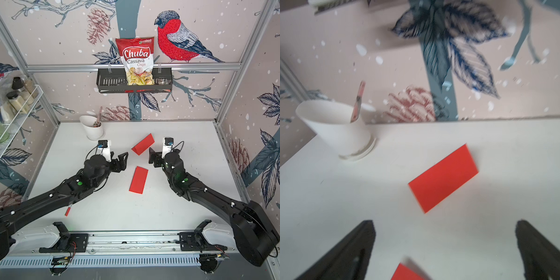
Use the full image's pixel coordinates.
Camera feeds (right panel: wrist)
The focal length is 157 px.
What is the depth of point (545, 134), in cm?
41.7
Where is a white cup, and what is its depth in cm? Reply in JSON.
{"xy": [340, 131], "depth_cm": 41.6}
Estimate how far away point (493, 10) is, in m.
0.40
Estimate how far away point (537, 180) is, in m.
0.33
